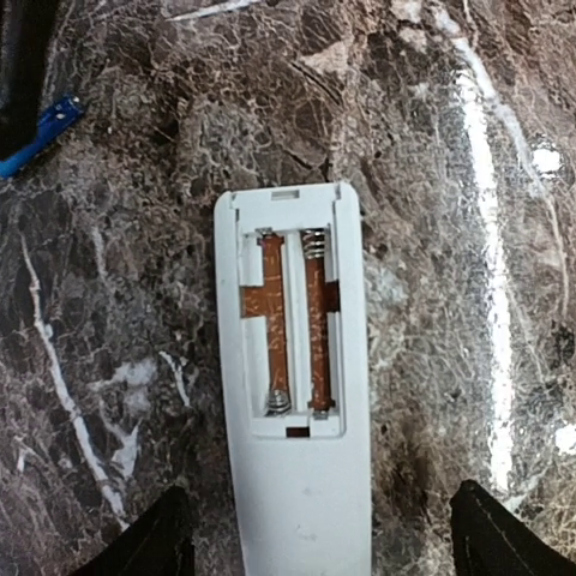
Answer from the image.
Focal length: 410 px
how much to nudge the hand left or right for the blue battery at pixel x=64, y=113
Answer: Something like 9.2 cm to the left.
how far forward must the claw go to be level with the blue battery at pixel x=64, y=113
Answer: 7.1 cm ahead.
